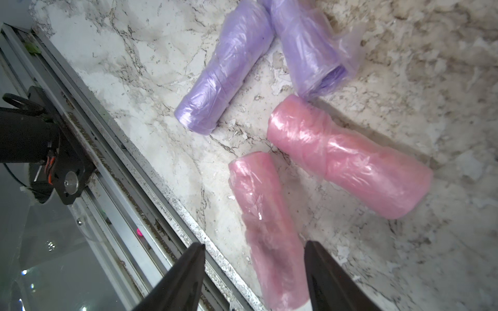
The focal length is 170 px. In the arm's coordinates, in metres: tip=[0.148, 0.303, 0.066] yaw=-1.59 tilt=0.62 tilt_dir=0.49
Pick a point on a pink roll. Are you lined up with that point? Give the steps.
Pink roll: at (267, 209)
Where the gripper would land if it went straight down: (263, 236)
Gap right in the picture ≈ 0.002 m
Gap up in the picture ≈ 0.016 m
Picture right, in the arm's axes = (cos(yaw), sin(yaw)) = (cos(-1.59), sin(-1.59)) = (-0.019, -1.000)
Picture up, in the arm's axes = (-sin(yaw), cos(yaw)) = (1.000, -0.019)
Move = gap right × picture right + gap up × picture up = 0.002 × (-0.019, -1.000) + 0.016 × (1.000, -0.019) = (0.016, -0.002) m
New position = tip + move = (0.148, 0.303) + (0.016, -0.002) = (0.164, 0.301) m
Distance to move = √(0.016² + (-0.002)²) = 0.016 m
Lined up (within 0.02 m)? 0.016 < 0.02, so yes
